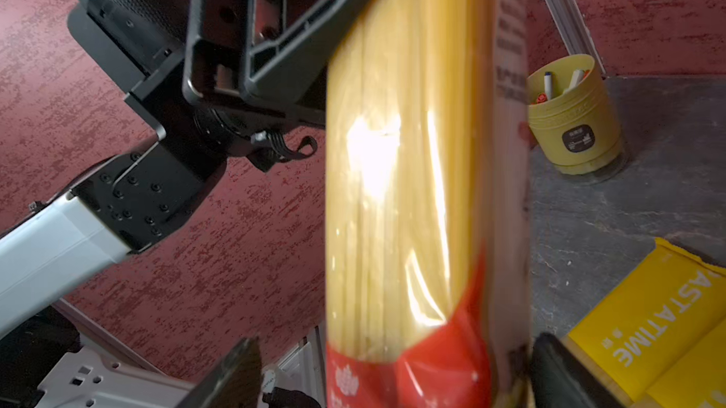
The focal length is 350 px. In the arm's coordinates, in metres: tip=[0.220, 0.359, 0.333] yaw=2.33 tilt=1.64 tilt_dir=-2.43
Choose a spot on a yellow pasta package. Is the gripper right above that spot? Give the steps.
Yellow pasta package: pixel (429, 310)
Spot straight below the gripper: (392, 359)
Gap right in the image ≈ 0.019 m
Gap up in the image ≈ -0.004 m
Image right, in the arm's axes = (cos(yaw), sin(yaw)) = (cos(2.33), sin(2.33)) = (-0.688, 0.725)
Image up, in the arm's axes = (-sin(yaw), cos(yaw)) = (-0.725, -0.688)
Move = gap right × image right + gap up × image up = 0.019 × (-0.688, 0.725) + (-0.004) × (-0.725, -0.688) = (-0.010, 0.017) m
New position = tip + move = (0.220, 0.359) + (-0.010, 0.017) = (0.210, 0.376) m
Distance to move = √((-0.010)² + 0.017²) = 0.01972 m
Lined up (within 0.02 m)? 0.01972 < 0.02, so yes
